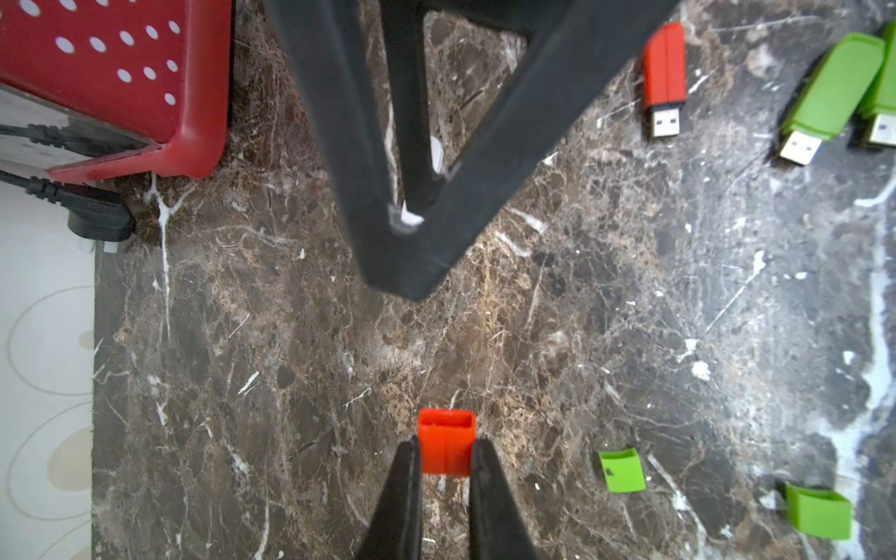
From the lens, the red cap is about 0.09 m away.
